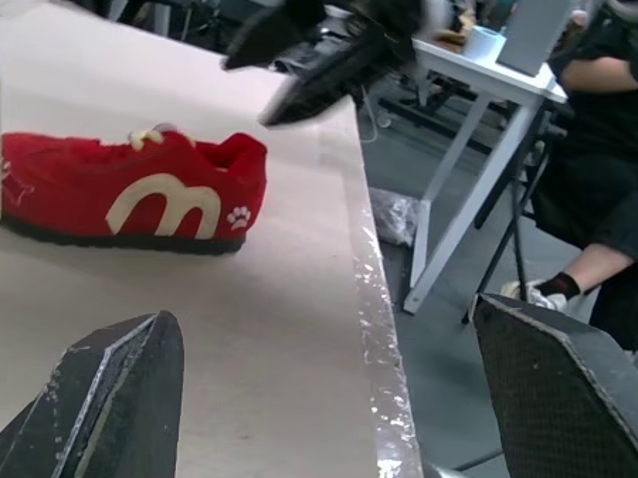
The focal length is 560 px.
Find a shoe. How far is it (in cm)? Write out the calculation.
Pixel: (162, 190)
Opposite edges: (128, 246), (135, 134)
Size in pixels = √((135 - 128)² + (246 - 134)²) = 112 px
Physical size ≈ 6.1 cm
Depth = focal length × physical size / size in pixels = 560 × 6.1 / 112 = 30.5 cm
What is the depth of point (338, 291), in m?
0.336
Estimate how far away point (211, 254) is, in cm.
32.5
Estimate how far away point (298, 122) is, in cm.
32.8
